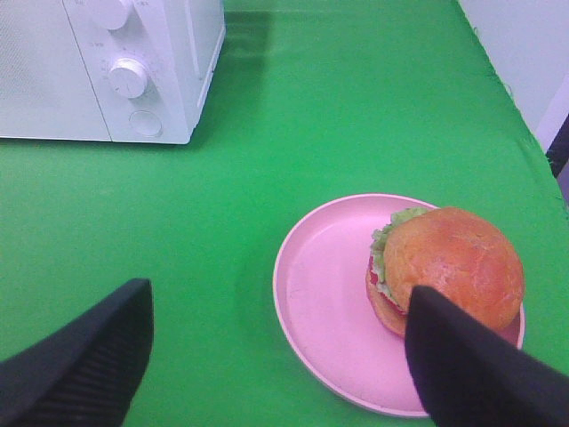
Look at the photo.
What vertical correction in the tool frame aligns the tool tip with the pink plate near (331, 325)? Answer in millimetres. No need to be exact. Just the number. Use signs: + is up. -162
What's the left-right and up-down distance between where the gripper is pointing and the microwave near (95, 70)? Answer in millimetres. No need to be exact. Just the number. Count left and up as positive. (188, 29)
Would lining up on the burger mean heading right? Yes or no? Yes
With 230 millimetres more along my pointing direction, would I still be short of the microwave? Yes or no? Yes
